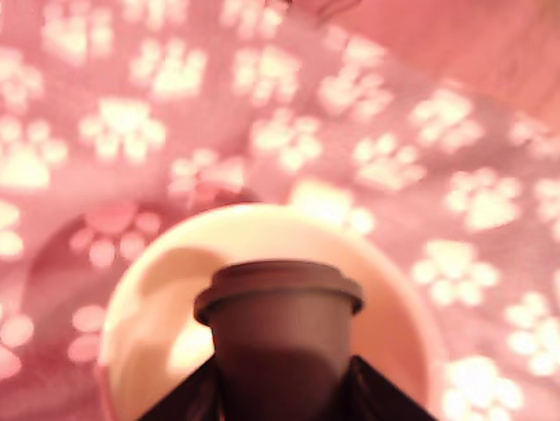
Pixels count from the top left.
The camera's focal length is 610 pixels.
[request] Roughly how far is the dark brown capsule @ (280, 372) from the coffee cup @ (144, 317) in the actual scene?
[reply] Approx. 0.055 meters
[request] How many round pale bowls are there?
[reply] Just one
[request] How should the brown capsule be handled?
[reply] Grip its sides gently, without crushing it
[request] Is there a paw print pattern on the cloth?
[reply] Yes, pale paw prints
